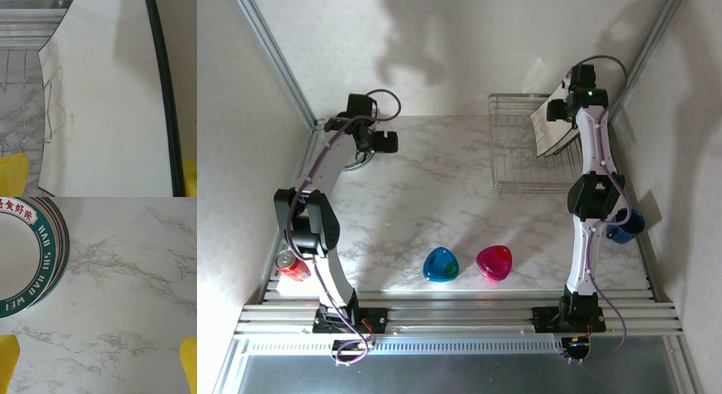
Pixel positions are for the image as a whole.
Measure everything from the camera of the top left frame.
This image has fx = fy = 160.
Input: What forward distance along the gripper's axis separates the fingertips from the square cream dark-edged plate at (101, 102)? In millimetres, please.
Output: 52
